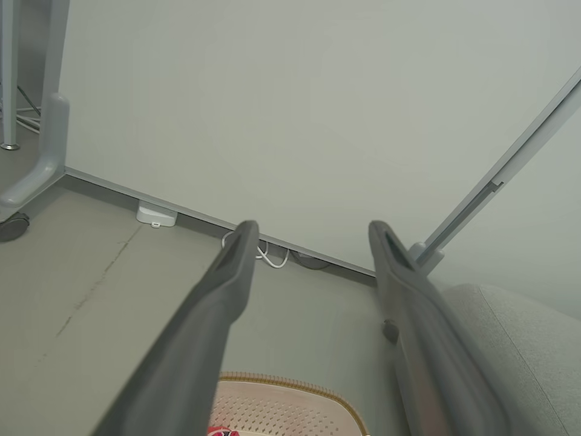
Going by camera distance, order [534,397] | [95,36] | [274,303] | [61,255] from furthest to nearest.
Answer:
1. [274,303]
2. [61,255]
3. [95,36]
4. [534,397]

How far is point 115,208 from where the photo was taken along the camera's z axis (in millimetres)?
790

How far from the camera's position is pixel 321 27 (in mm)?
540

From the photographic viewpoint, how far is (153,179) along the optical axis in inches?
29.03

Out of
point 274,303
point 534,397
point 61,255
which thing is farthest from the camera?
point 274,303

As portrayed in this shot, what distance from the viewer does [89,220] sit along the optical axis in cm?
73.3

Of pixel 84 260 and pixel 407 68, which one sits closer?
pixel 407 68

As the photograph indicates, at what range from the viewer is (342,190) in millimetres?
748

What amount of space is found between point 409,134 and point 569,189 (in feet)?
1.712

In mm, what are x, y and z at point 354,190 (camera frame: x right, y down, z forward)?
(166, -71, 748)

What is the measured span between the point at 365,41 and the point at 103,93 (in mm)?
539

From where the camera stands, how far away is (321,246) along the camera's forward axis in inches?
33.91

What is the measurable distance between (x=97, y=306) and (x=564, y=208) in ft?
3.893

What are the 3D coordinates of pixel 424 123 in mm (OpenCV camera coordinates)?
(308, -218, 642)

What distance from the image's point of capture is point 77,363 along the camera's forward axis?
0.509 metres

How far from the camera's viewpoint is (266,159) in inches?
27.66

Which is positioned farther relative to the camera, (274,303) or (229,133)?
(274,303)

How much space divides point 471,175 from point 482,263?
0.356 meters

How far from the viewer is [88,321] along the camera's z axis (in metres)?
0.564

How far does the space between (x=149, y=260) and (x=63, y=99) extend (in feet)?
1.242

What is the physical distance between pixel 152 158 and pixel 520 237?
1048mm

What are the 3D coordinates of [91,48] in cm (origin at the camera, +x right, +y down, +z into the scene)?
(-37.6, -32.1, 57.5)

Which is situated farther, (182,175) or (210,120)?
(182,175)
